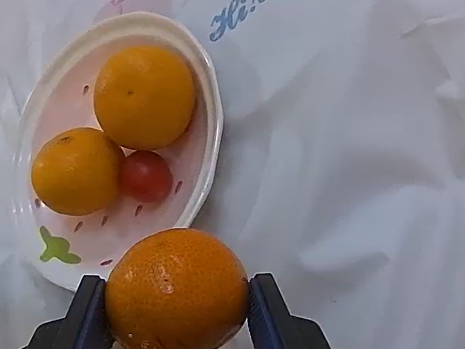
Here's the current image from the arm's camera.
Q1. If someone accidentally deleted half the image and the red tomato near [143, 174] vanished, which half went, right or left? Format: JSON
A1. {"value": "left"}

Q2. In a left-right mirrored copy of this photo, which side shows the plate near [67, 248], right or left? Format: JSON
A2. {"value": "right"}

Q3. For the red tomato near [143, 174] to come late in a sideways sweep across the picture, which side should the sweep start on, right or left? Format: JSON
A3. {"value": "right"}

